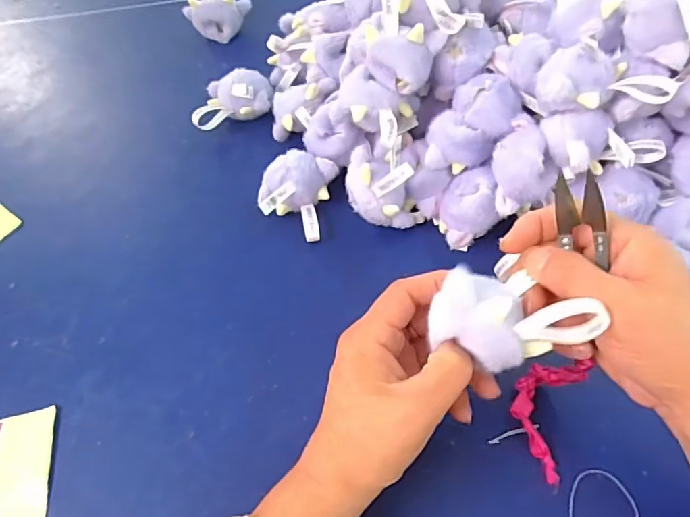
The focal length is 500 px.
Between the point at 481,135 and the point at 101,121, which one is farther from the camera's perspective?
the point at 101,121

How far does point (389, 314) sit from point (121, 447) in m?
0.22

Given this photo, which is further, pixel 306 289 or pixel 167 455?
pixel 306 289

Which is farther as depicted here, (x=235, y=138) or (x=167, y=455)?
(x=235, y=138)

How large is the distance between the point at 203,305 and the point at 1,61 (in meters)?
0.47

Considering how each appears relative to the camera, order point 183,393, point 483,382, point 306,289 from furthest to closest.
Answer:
1. point 306,289
2. point 183,393
3. point 483,382

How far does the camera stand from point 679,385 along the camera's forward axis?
237 millimetres

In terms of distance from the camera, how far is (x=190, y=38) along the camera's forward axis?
623mm

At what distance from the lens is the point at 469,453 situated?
0.33 m

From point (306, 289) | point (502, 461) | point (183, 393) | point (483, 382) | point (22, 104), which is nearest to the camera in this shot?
point (483, 382)

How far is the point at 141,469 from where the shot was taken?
34.1 centimetres

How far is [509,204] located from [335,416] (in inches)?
8.65

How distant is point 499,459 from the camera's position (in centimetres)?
32.5

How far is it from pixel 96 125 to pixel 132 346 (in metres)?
0.29

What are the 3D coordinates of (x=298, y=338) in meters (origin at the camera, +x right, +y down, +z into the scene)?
(-0.036, 0.062, 0.392)

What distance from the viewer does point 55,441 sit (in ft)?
1.17

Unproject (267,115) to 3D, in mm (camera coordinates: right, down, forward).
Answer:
(-82, -150, 526)

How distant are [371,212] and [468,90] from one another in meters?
0.12

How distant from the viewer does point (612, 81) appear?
361mm

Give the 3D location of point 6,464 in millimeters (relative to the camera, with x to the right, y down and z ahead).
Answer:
(-236, 144, 351)

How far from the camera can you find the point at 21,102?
0.57m

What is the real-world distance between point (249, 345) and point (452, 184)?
0.21 m

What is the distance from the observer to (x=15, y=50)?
63.9cm
